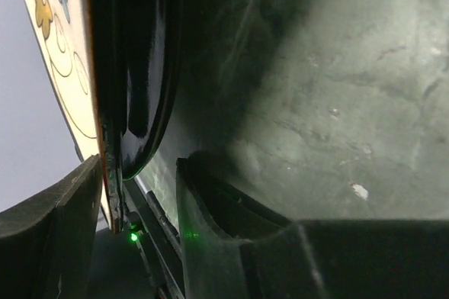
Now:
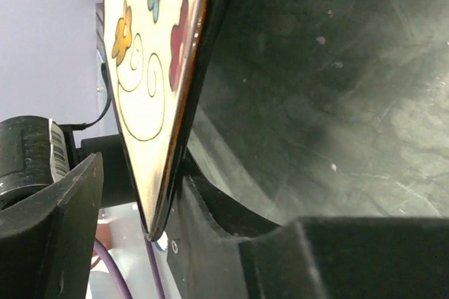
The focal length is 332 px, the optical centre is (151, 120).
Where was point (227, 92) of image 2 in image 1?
hidden
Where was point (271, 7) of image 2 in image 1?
[256, 111]
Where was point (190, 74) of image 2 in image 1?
moved
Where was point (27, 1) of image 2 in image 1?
out of view
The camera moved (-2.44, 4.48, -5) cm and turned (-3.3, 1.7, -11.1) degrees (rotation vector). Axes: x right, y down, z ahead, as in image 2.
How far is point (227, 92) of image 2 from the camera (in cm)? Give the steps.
Match in image 1: hidden, so can't triangulate
Depth ≈ 18.0 cm
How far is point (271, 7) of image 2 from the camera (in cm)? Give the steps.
Match in image 1: (256, 111)
Lens distortion: small
Without the rotation = (256, 111) rotated by (3.3, -1.7, 11.1) degrees = (247, 111)
Parallax in y = 111 − 7 = 104 px
Pixels from centre = 111 − 120 = -9 px
Depth = (focal length × move down − pixels from centre × move ahead) / parallax = (332 × 4.48 − (-9) × (-5)) / 104 = (1487.36 − 45) / 104 = 1442.36 / 104 = 13.9 cm
